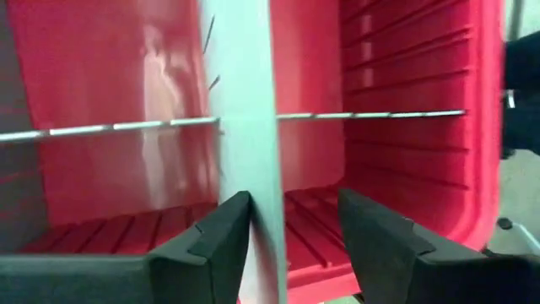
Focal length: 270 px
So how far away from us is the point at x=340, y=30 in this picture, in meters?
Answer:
0.370 meters.
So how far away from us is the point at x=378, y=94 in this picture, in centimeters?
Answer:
31.9 centimeters.
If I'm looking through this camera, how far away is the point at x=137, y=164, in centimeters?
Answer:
33.5 centimeters.
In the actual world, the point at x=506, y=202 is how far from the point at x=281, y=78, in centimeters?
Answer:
173.5 centimeters.
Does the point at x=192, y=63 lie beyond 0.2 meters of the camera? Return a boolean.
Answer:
True
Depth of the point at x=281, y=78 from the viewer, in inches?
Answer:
14.1 inches.
